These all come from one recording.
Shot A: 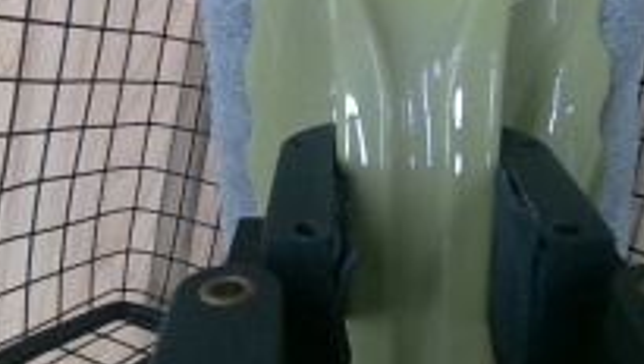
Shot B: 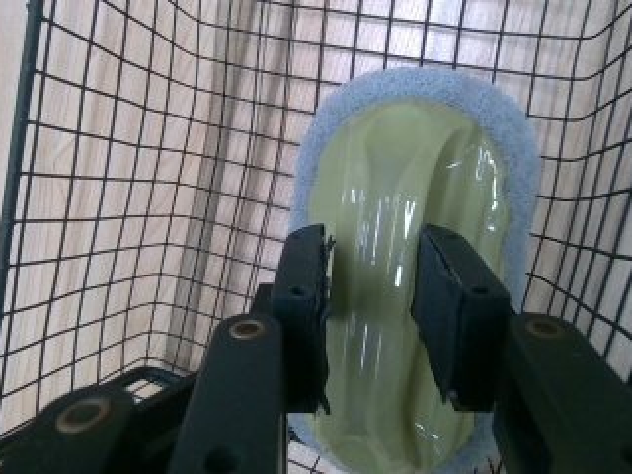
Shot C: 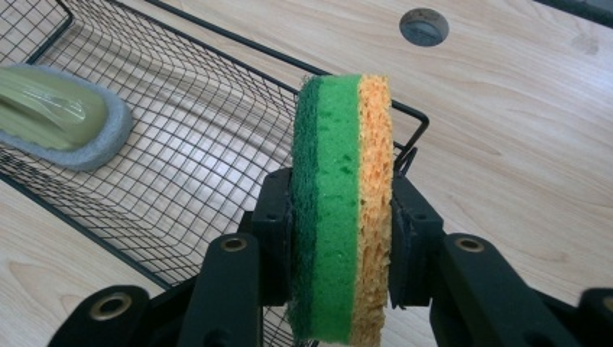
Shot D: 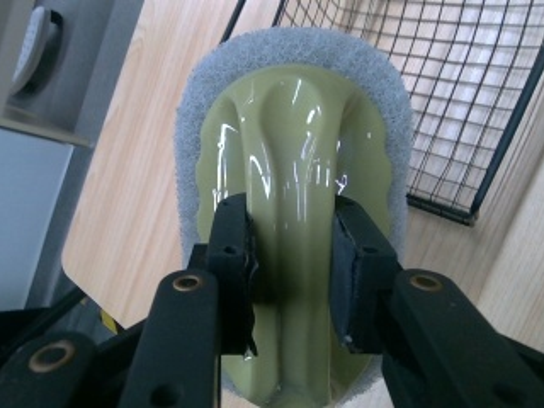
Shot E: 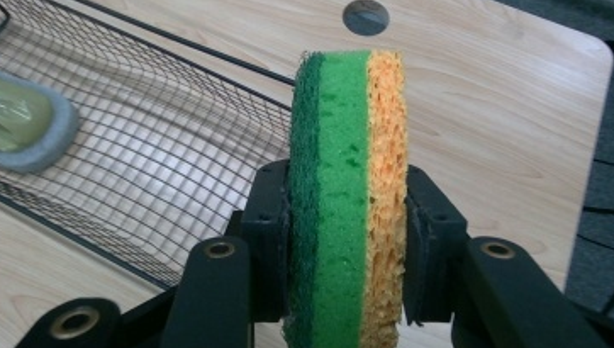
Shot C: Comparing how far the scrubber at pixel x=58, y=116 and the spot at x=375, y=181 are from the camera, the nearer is the spot at x=375, y=181.
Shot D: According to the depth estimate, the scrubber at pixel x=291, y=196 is 4 inches from the camera.
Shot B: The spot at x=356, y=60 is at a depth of 6 inches.
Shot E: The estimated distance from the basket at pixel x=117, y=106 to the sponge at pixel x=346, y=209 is 13 inches.
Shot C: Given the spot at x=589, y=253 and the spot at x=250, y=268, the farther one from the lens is the spot at x=589, y=253.
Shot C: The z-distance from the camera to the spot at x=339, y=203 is 3 inches.
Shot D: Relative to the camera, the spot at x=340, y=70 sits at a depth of 4 inches.
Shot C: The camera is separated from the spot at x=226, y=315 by 2 inches.
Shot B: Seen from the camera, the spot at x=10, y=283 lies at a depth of 9 inches.
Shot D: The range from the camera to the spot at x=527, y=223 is 9 inches.
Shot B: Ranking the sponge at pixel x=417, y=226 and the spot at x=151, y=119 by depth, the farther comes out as the spot at x=151, y=119.
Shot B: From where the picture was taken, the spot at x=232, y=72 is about 7 inches away.
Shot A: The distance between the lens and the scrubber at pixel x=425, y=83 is 3 inches.
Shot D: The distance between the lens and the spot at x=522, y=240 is 9 inches.
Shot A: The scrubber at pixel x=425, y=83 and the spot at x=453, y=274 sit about 1 inch from each other.
